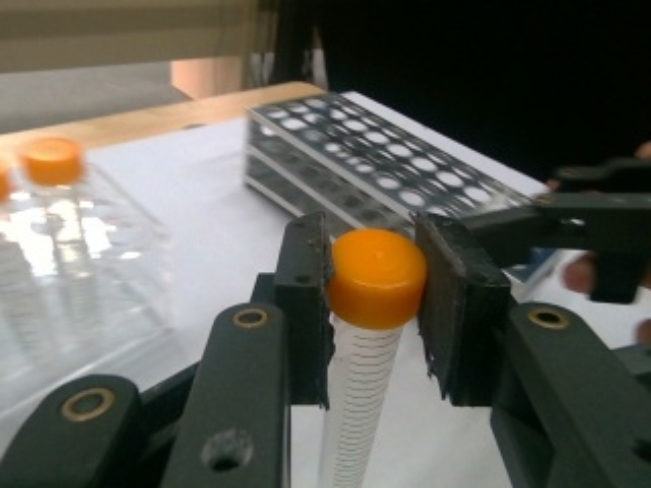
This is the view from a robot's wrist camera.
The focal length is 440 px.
depth of the tube at pixel (357, 387) (centimeters) = 10.3
viewer distance to the point at (375, 82) (centimeters) = 136.3
range to the point at (72, 417) (centimeters) = 5.5
